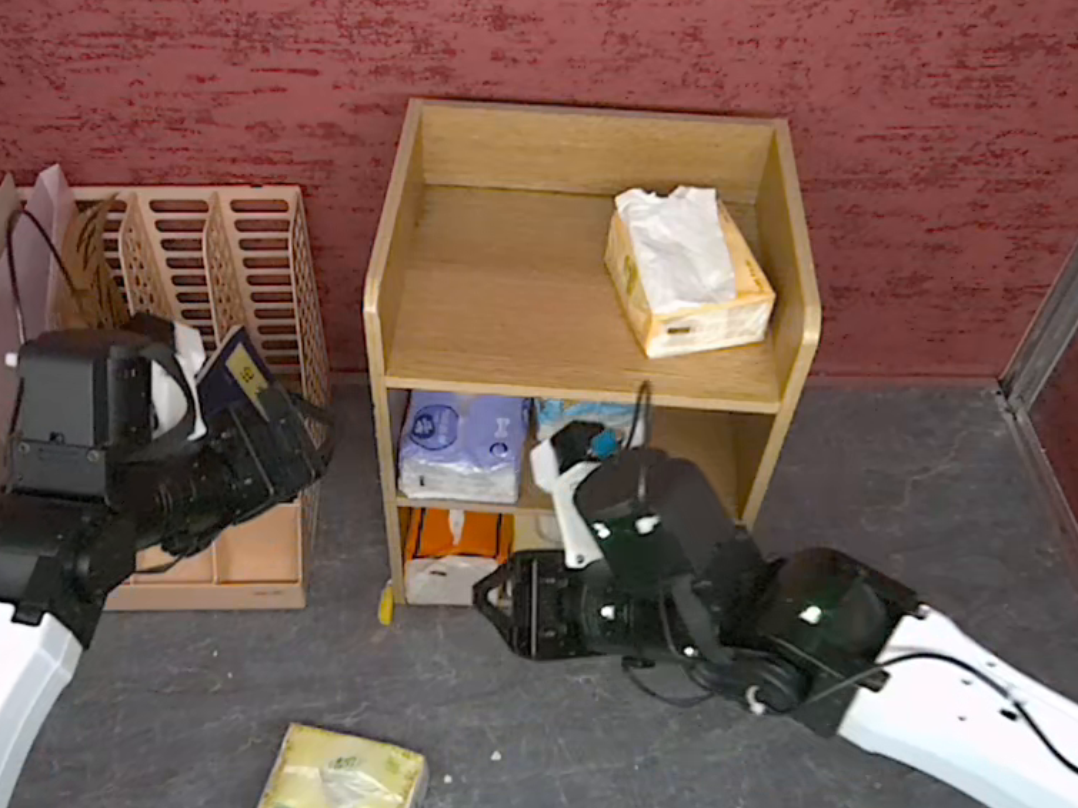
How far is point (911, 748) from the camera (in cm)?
48.9
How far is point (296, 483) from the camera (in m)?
0.638
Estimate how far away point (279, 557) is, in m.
1.029
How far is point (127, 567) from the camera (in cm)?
53.7
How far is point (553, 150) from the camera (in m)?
0.911
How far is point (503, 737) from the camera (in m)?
0.947
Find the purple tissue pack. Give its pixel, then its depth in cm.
(453, 446), 86.9 cm
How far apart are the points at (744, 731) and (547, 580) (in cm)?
42.6
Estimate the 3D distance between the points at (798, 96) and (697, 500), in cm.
61.8
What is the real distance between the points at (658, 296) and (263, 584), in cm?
48.5
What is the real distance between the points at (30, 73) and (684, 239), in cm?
63.6
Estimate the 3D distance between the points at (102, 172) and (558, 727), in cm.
71.9
